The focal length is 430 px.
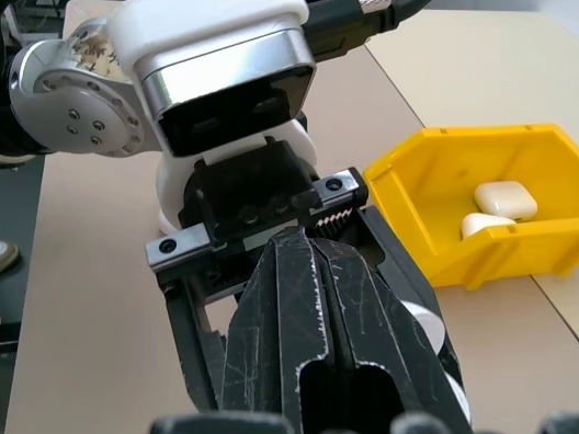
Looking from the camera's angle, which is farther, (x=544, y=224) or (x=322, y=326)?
(x=544, y=224)

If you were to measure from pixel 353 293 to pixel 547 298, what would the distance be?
33.7cm

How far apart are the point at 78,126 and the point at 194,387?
15.9cm

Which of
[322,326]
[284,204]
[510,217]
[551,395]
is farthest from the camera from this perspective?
[510,217]

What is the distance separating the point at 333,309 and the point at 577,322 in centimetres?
34.1

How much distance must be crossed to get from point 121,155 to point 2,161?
0.085 meters

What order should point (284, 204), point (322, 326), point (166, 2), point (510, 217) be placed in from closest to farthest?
point (322, 326)
point (166, 2)
point (284, 204)
point (510, 217)

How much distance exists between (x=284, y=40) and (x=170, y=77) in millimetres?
26

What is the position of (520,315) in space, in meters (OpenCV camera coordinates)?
(0.173, 0.074, 0.327)

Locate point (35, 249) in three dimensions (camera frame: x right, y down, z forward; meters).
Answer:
(-0.183, 0.023, 0.304)

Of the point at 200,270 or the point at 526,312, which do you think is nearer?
the point at 200,270

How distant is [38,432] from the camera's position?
23.2 cm

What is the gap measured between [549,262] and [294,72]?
0.321 m

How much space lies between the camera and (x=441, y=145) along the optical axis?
350 mm

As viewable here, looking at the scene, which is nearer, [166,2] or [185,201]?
[166,2]

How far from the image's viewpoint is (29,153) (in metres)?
0.252

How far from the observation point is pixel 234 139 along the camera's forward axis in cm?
11.6

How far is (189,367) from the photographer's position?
114 mm

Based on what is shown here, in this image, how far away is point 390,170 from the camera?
34.8cm

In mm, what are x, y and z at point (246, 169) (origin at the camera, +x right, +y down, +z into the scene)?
(-14, -16, 142)

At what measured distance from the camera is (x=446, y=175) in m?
0.378

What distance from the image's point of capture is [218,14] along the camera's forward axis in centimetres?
9.2

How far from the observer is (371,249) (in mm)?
144
